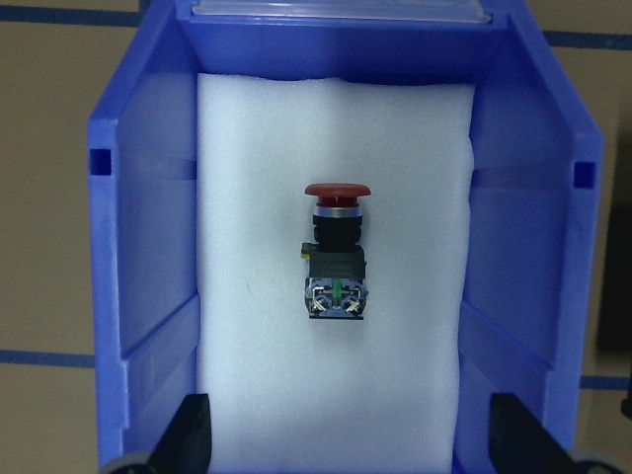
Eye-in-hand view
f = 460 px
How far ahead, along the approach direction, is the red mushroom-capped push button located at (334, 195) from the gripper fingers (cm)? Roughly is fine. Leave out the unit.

10

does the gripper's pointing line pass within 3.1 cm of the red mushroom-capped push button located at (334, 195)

no

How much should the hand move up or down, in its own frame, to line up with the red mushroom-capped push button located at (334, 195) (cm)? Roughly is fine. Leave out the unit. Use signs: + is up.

7

